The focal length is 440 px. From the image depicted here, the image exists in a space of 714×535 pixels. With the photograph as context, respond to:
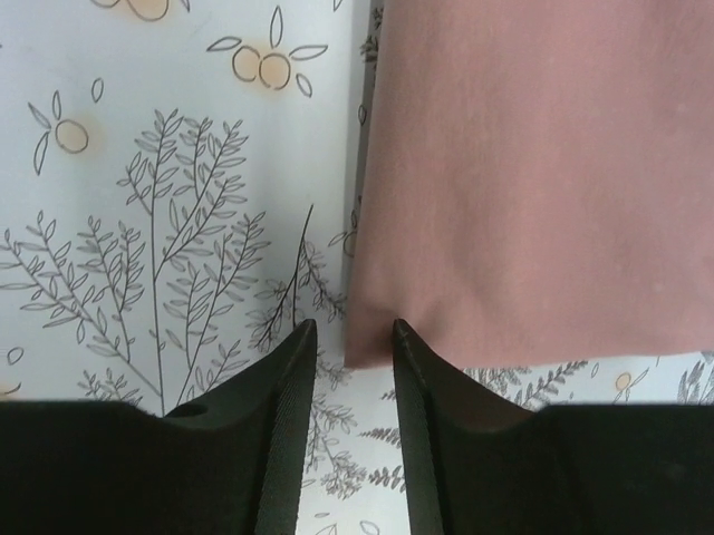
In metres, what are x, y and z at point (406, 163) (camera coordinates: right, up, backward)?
(0.016, 0.035, -0.140)

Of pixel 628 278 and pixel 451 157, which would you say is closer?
pixel 451 157

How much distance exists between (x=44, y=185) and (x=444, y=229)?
0.121m

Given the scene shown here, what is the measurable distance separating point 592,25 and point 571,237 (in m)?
0.071

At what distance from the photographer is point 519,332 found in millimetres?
168

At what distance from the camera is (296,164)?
13.5 cm

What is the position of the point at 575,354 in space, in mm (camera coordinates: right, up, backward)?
(90, -34, -181)

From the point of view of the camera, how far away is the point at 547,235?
16.0 cm

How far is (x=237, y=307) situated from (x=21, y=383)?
0.070m

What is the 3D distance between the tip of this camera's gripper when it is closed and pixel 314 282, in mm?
21

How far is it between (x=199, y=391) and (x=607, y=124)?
0.559 feet

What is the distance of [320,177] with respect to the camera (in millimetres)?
138

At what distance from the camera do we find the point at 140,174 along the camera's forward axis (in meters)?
0.125

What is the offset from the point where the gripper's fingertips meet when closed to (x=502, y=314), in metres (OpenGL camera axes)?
(0.056, 0.003, -0.015)

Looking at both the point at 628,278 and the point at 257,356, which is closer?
the point at 257,356

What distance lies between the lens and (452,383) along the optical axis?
0.295 feet

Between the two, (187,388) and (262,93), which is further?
(187,388)

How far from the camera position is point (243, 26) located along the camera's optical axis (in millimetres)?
120

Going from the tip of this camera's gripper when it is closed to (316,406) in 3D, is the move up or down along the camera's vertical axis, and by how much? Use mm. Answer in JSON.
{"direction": "down", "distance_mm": 31}

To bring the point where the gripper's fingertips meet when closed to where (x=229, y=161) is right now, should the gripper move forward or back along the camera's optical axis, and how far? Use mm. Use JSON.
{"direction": "back", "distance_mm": 19}

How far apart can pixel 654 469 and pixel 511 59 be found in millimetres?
136

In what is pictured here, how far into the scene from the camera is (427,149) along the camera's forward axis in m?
0.140

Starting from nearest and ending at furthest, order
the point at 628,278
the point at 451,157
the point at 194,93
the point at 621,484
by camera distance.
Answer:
the point at 621,484
the point at 194,93
the point at 451,157
the point at 628,278

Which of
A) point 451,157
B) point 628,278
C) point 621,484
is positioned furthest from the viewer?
point 628,278

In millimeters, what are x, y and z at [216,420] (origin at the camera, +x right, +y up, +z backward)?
(-21, -23, -67)

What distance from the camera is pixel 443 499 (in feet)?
0.206

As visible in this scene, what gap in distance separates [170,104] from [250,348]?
8.0 cm
